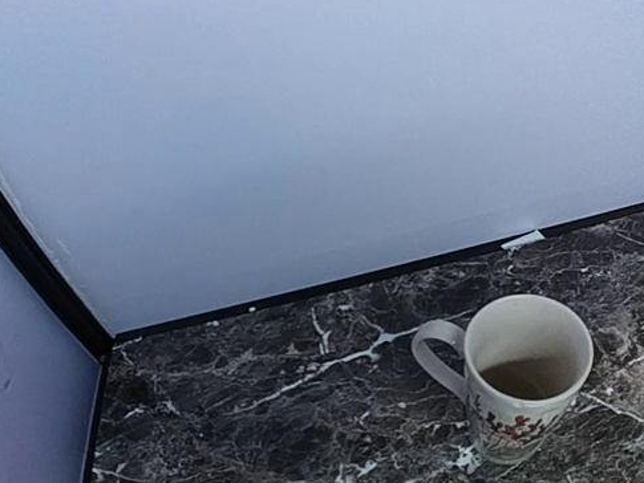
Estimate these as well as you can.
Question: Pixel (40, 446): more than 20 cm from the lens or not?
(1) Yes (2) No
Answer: 1

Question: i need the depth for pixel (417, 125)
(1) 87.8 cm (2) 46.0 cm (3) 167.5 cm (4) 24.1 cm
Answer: 2

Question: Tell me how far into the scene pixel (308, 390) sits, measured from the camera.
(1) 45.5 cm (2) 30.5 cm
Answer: 1

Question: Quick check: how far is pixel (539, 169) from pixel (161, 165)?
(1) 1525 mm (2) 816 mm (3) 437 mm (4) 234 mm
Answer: 3

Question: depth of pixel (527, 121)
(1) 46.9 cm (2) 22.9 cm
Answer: 1

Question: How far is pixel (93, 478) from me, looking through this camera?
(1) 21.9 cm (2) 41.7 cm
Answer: 2

